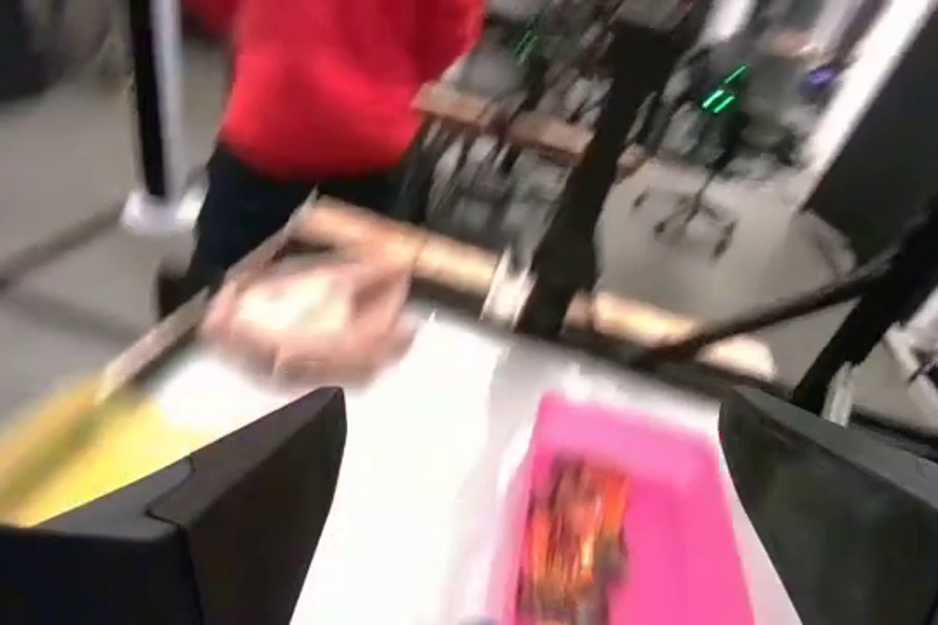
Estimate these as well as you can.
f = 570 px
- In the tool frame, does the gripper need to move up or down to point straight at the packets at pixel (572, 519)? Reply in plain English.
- It's down.
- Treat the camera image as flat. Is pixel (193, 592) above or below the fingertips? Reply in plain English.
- In the camera image, pixel (193, 592) is below the fingertips.
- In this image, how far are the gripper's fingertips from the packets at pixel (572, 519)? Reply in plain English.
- About 0.442 meters from the packets at pixel (572, 519).
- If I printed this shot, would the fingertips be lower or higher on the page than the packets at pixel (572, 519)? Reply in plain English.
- In the shot, the fingertips appear higher than the packets at pixel (572, 519).
